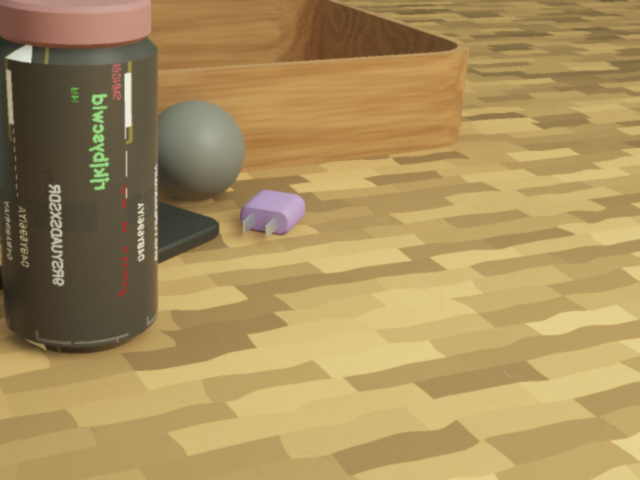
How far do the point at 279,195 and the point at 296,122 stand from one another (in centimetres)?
10.3

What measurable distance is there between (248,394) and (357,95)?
317 mm

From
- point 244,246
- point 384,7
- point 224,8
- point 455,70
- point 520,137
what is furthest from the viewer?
point 384,7

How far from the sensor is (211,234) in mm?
544

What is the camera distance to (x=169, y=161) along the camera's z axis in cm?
57.0

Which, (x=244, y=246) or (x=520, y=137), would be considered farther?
(x=520, y=137)

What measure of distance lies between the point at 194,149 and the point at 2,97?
0.185m

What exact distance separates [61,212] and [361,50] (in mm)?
494

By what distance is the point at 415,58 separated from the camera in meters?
0.690

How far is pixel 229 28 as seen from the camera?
2.953ft

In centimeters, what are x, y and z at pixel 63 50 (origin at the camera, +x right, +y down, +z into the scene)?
(-9.2, -6.8, 37.9)

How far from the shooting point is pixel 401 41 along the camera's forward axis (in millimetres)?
801

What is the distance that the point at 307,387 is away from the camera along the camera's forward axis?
0.411 metres

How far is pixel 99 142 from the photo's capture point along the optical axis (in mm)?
390

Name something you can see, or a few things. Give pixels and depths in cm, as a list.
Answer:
- jar (78, 172): 39.2 cm

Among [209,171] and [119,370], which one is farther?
[209,171]

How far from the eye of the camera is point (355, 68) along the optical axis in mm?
669

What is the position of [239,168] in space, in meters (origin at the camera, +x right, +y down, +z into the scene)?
(-0.045, -0.040, 0.590)
